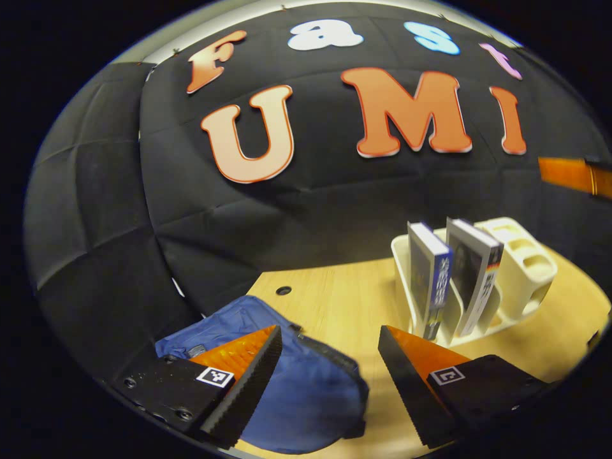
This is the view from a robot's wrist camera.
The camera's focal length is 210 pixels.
From the camera's viewpoint, the farther of point 326,101 and point 234,281 is point 234,281.
Out of point 421,361 and point 338,91, the one further from the camera is point 338,91.
The camera depth at point 396,315 is 44.6 centimetres.
